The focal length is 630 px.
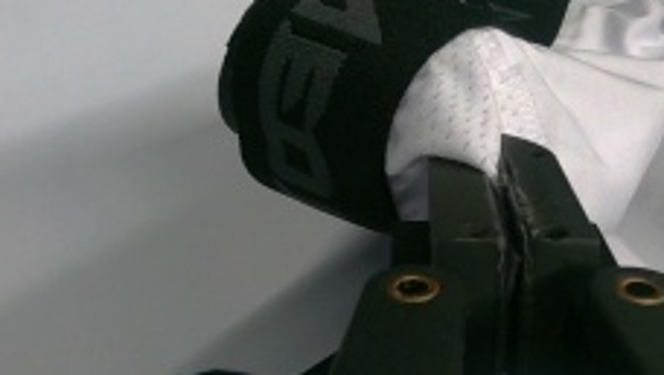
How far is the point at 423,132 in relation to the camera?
0.350ft

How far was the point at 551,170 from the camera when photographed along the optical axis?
0.10 meters

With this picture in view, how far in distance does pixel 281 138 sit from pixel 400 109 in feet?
0.10

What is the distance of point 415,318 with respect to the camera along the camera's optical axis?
6.8 centimetres

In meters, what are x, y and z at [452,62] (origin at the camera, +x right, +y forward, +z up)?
(0.020, 0.104, 0.021)

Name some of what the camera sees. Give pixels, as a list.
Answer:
- bunched black band (310, 74)

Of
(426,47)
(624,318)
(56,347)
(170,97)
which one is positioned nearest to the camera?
(624,318)

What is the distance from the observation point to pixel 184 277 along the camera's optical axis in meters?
0.20

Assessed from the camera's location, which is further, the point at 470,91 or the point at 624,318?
the point at 470,91

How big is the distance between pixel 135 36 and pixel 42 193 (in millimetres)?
74

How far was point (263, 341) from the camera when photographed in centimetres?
20.3

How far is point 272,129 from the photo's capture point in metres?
0.13

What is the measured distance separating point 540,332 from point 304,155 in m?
0.06

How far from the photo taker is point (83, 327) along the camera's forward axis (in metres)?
0.19

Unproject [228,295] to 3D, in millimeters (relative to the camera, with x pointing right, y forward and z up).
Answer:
(-31, 207, -33)

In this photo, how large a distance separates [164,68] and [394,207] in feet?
0.49

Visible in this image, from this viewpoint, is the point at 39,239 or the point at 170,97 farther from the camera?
the point at 170,97

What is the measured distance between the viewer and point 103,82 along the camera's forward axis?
234mm
